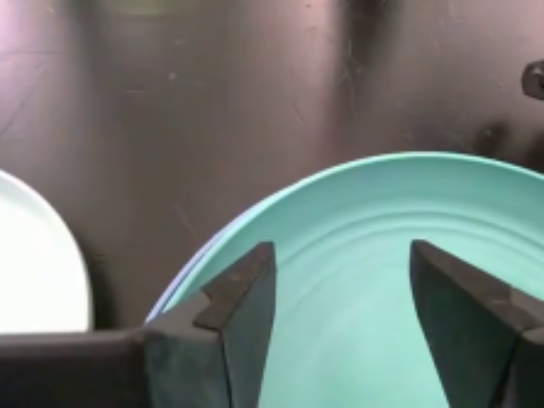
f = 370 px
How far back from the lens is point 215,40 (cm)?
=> I'd estimate 25.3 centimetres.
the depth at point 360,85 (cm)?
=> 24.1 centimetres from the camera.
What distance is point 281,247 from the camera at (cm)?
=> It's 14.9 centimetres away.
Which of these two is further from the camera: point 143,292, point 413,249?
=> I'd go with point 143,292.
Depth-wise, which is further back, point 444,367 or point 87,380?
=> I'd go with point 444,367.
